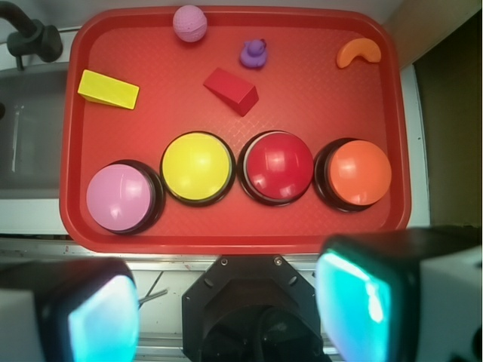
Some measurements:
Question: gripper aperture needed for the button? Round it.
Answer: ~0.08 m.

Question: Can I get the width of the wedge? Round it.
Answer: ~0.03 m.

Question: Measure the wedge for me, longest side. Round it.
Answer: ~0.07 m.

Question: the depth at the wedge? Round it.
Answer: ~0.28 m.

